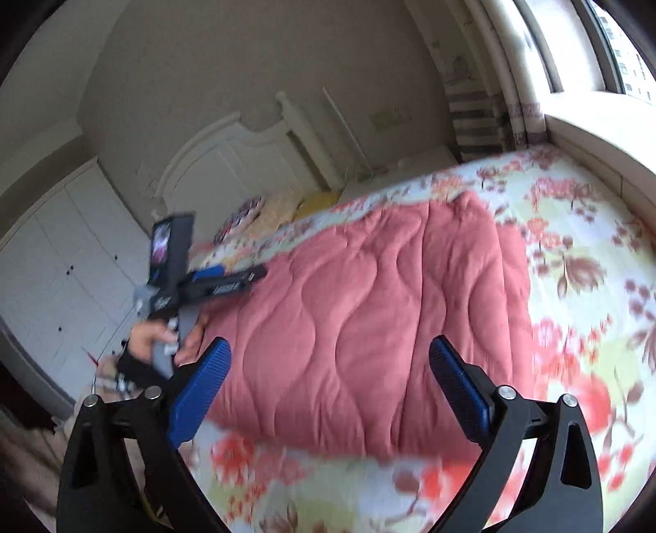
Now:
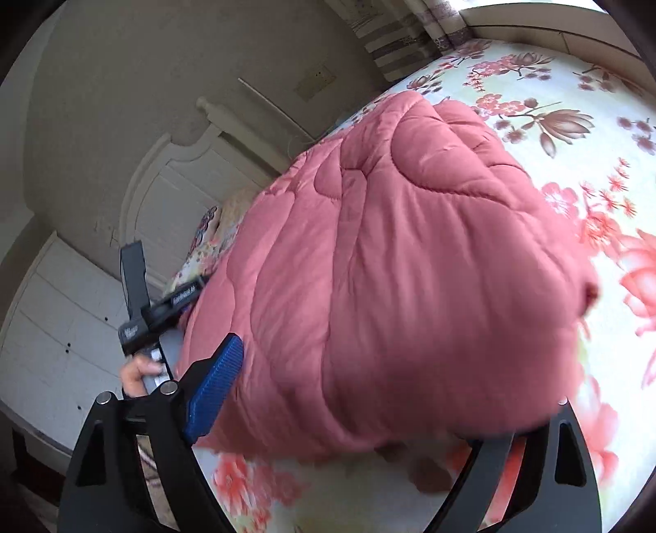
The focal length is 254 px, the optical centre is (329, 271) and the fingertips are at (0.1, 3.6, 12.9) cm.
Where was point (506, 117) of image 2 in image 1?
[544, 248]
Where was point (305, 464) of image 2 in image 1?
[313, 456]
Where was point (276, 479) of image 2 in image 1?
[283, 463]
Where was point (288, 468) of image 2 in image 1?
[296, 456]
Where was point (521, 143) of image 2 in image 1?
[543, 279]
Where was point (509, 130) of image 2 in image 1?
[540, 262]
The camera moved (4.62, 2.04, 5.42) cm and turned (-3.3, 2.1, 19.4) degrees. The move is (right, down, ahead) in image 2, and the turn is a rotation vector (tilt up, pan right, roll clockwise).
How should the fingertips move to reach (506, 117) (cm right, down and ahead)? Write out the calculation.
Match in image 1: (544, 248)
Lens distortion: too large to triangulate
Depth ≈ 13.7 cm
Right of the camera ≈ 14.3 cm
Down from the camera ≈ -12.4 cm
From the fingertips = (right, down, depth) - fingertips = (14.3, -12.4, 13.7) - (0.1, 3.6, 12.9) = (14.2, -16.0, 0.8) cm
Between the fingers? no
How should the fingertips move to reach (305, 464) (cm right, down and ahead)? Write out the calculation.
Match in image 1: (313, 456)
Lens distortion: too large to triangulate
Depth ≈ 12.4 cm
Right of the camera ≈ -1.5 cm
Down from the camera ≈ 12.0 cm
From the fingertips = (right, down, depth) - fingertips = (-1.5, 12.0, 12.4) - (0.1, 3.6, 12.9) = (-1.6, 8.4, -0.5) cm
Between the fingers? no
